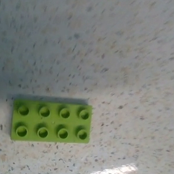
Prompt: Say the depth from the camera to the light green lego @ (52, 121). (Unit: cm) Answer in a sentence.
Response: Looking through the camera, the light green lego @ (52, 121) is about 18.1 cm away.

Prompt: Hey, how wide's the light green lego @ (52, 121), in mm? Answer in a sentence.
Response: For the light green lego @ (52, 121), the width is 32 mm.

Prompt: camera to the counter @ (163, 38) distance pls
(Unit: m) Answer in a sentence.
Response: The estimated depth of the counter @ (163, 38) from the camera is 0.217 m.

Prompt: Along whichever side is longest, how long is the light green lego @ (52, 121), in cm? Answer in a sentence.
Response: From one end to the other, the light green lego @ (52, 121) is roughly 6.3 cm.

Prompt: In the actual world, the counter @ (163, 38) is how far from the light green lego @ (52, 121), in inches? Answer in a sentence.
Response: In the real scene, the counter @ (163, 38) and the light green lego @ (52, 121) are separated by 5.2 in, point to point.

